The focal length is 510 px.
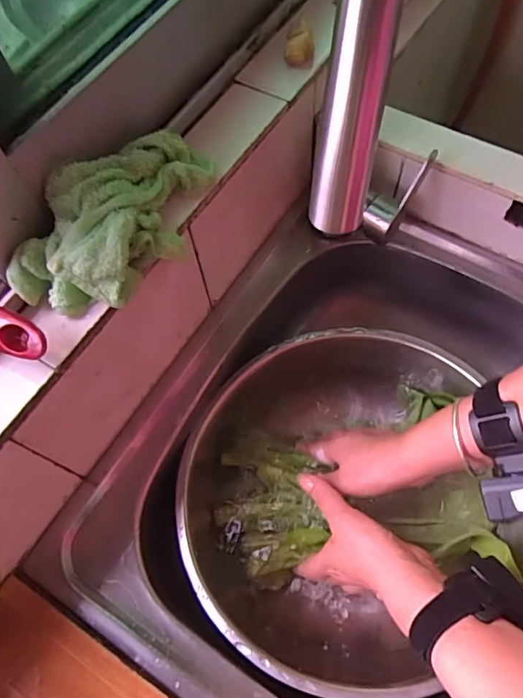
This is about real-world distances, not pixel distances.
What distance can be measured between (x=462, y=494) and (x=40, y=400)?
0.396m

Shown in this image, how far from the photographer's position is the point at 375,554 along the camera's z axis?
384mm

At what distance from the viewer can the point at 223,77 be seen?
0.449 meters

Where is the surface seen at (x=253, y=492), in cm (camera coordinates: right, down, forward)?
(-0.8, 14.5, 51.1)

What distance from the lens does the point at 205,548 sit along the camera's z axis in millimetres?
507

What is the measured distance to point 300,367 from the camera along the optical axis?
56.7cm

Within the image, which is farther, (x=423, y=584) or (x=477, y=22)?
(x=477, y=22)

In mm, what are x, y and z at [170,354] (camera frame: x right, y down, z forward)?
(-86, 6, 483)

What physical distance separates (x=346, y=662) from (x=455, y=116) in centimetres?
101.5

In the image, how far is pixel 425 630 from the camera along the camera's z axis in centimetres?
32.4

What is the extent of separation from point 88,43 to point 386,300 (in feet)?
1.342

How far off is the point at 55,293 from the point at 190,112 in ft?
0.666

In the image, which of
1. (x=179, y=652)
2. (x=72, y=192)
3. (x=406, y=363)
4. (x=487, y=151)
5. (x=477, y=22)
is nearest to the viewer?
(x=72, y=192)

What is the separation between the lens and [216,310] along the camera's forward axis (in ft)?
1.714

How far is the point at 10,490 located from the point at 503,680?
332 mm

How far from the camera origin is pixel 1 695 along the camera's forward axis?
0.380 metres

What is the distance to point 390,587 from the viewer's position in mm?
363

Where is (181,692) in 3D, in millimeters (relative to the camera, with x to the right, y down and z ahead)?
(-60, 257, 381)

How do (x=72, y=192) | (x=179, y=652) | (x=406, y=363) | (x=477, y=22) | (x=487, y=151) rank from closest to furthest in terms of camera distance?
(x=72, y=192) → (x=179, y=652) → (x=487, y=151) → (x=406, y=363) → (x=477, y=22)

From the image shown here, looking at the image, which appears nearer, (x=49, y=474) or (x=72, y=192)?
(x=72, y=192)

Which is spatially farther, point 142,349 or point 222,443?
point 222,443

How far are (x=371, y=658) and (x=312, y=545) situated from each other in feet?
0.352

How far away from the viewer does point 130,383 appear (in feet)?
1.482
